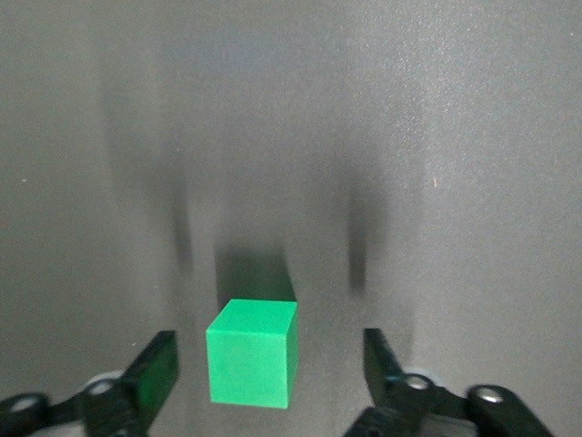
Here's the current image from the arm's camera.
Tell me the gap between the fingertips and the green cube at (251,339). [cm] 2.4
